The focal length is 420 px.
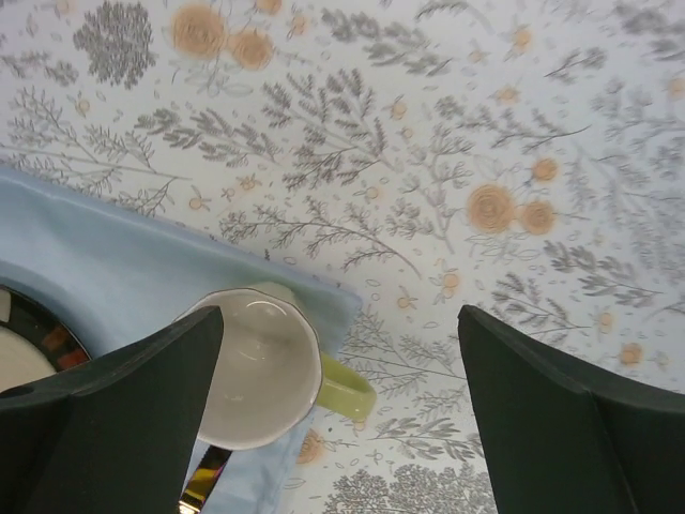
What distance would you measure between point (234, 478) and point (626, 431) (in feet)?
1.067

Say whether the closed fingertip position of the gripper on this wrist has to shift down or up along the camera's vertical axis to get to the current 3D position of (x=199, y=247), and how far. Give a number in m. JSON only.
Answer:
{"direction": "up", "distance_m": 0.030}

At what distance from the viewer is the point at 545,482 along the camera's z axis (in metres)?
0.085

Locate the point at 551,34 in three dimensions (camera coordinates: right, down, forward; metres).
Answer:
(0.168, -0.183, 0.335)

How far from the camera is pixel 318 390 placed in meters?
0.217

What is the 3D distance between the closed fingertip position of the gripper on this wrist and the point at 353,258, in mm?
182

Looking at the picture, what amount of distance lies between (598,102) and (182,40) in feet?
1.092

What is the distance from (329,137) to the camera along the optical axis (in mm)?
324

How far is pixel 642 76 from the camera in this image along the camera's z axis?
0.343 meters

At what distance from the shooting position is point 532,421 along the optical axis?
0.091 meters

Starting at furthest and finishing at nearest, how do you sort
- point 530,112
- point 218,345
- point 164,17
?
point 530,112, point 164,17, point 218,345

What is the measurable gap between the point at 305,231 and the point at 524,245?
178 millimetres

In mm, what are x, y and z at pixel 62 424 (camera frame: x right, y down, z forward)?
(-44, 26, 65)

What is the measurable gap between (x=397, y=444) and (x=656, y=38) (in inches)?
15.54

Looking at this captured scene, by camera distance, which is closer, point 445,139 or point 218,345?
point 218,345

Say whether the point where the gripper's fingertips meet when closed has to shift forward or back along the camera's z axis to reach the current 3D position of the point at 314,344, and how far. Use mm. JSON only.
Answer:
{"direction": "forward", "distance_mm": 66}

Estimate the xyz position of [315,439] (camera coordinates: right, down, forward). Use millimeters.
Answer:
(-22, 141, 333)

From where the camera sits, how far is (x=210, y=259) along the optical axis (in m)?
0.319

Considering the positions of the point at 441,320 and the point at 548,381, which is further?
the point at 441,320

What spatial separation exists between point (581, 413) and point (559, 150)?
0.322 metres

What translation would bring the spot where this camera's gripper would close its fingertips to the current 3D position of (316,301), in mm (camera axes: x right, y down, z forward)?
(-19, 12, 178)

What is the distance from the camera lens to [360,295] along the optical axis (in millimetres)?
331

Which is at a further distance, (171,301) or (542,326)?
(542,326)

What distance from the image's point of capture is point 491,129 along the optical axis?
0.334 m

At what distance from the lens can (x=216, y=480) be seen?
0.322 metres

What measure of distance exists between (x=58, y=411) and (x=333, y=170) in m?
0.279

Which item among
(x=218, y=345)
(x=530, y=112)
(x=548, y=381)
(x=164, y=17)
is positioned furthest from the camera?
(x=530, y=112)
